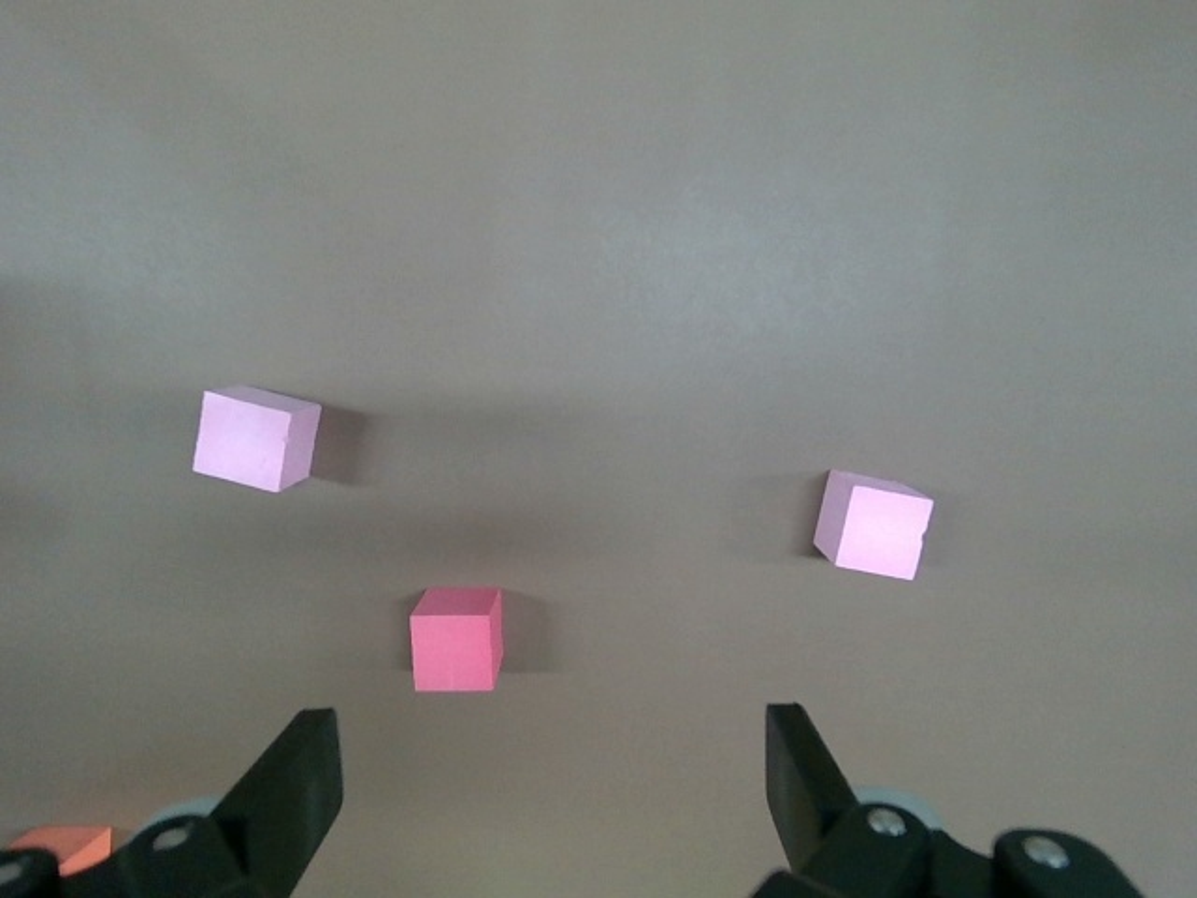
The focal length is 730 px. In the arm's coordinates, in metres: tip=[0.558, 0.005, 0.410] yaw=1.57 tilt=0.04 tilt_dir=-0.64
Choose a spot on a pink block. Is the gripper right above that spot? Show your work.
Pink block: pixel (255, 440)
Where the gripper would land: (597, 449)
Offset right in the picture ≈ -0.240 m
Offset up in the picture ≈ 0.018 m
Picture right, in the arm's axes = (cos(yaw), sin(yaw)) = (cos(1.57), sin(1.57)) = (0.001, 1.000)
Picture up, in the arm's axes = (-sin(yaw), cos(yaw)) = (-1.000, 0.001)
Move = offset right × picture right + offset up × picture up = -0.240 × (0.001, 1.000) + 0.018 × (-1.000, 0.001) = (-0.018, -0.240) m
New position = tip + move = (0.558, 0.005) + (-0.018, -0.240) = (0.540, -0.235) m
Length of the move = √((-0.018)² + (-0.240)²) = 0.241 m
Lined up (within 0.02 m)? 0.241 ≥ 0.02, so no
